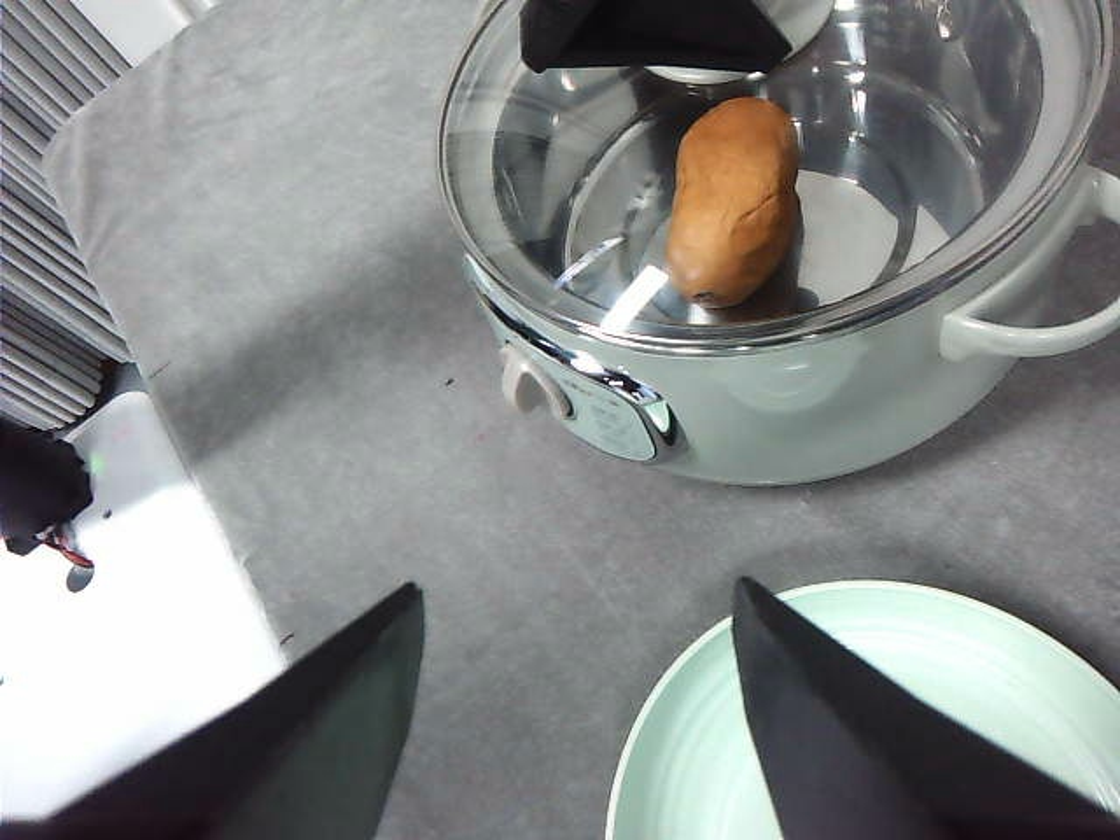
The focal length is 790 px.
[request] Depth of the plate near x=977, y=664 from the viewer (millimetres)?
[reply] Depth: 303 mm.
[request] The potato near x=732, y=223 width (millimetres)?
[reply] I'd estimate 52 mm.
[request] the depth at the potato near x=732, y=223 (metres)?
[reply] 0.317 m from the camera.
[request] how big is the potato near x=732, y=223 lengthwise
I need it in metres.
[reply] Probably 0.089 m.
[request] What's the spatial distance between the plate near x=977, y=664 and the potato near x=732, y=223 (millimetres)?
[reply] 195 mm or so.
